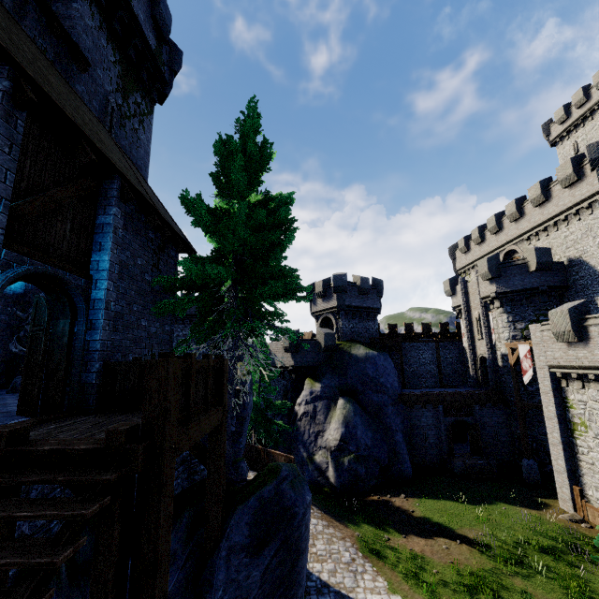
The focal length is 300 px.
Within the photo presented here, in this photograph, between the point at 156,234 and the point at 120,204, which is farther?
the point at 156,234

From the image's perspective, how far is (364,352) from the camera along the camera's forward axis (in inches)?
1085

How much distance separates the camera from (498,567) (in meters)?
12.9

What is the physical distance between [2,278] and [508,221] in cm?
3702

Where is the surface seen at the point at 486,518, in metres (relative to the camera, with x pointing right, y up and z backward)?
(10.40, -12.18, -16.69)

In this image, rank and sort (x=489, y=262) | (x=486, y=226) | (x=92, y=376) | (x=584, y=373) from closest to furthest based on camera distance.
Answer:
1. (x=92, y=376)
2. (x=584, y=373)
3. (x=489, y=262)
4. (x=486, y=226)

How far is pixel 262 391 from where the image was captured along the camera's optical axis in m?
23.9

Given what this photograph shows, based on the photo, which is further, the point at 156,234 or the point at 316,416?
the point at 316,416

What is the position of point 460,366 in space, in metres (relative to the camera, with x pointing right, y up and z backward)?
(17.79, -7.37, -33.00)

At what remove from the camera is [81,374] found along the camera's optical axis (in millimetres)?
6805

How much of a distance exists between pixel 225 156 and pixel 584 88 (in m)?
46.5

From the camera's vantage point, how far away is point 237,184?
33.3ft

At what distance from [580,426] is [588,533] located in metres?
5.12

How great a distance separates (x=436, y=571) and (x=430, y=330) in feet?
82.3

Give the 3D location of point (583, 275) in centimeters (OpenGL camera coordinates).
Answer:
(2165, 182, -2283)

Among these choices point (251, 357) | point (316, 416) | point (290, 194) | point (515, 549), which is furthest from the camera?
point (316, 416)

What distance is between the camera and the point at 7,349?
13938 mm

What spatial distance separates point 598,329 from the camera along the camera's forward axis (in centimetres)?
1523

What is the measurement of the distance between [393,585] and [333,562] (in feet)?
8.38

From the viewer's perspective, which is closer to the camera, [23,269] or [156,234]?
[23,269]

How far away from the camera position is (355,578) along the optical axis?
40.8ft

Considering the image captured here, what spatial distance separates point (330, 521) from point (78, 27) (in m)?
24.9

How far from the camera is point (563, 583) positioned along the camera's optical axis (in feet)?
38.5
